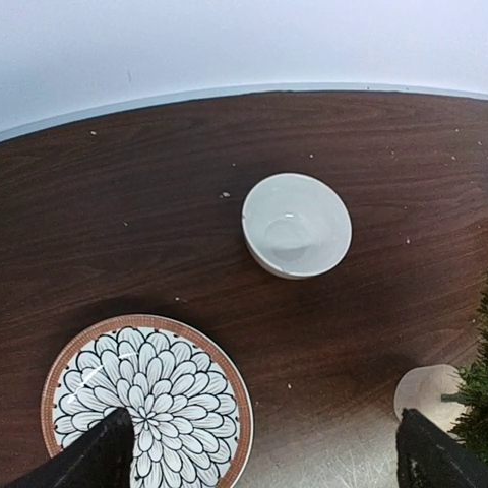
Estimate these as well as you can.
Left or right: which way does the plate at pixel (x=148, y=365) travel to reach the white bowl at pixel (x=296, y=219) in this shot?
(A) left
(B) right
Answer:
B
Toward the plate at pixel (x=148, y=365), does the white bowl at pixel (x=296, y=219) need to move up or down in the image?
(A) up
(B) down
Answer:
B
